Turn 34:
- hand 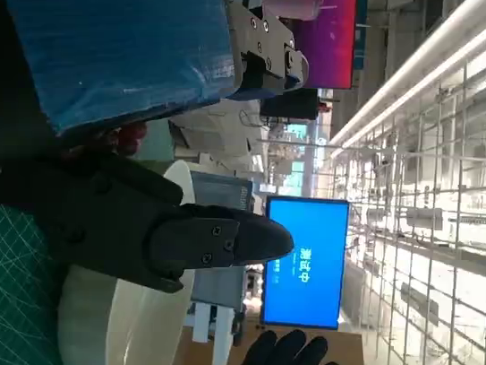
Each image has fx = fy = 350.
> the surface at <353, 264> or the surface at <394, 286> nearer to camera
The surface at <394, 286>
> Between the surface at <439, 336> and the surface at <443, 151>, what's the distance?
Around 1.92 metres
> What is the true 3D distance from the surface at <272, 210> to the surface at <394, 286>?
Around 3.31 metres
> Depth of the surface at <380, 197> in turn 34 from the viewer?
Around 4.79 metres
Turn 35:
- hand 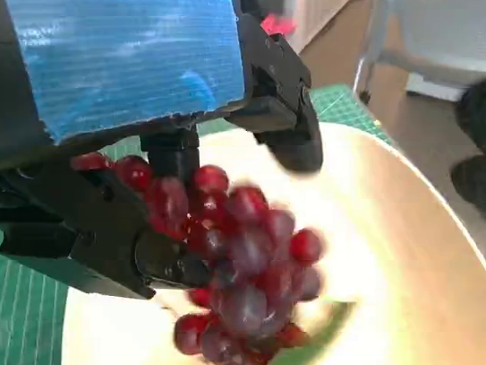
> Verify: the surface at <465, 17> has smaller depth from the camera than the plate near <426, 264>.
No
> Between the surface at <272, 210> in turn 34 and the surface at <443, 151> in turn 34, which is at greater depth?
The surface at <443, 151> in turn 34
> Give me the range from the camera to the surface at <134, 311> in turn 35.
Around 0.23 metres
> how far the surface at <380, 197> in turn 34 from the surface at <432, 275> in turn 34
Around 1.37 metres
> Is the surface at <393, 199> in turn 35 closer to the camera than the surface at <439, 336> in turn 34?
Yes
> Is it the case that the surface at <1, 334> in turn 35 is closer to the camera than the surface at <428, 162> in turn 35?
Yes
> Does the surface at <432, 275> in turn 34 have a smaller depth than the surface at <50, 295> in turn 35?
No
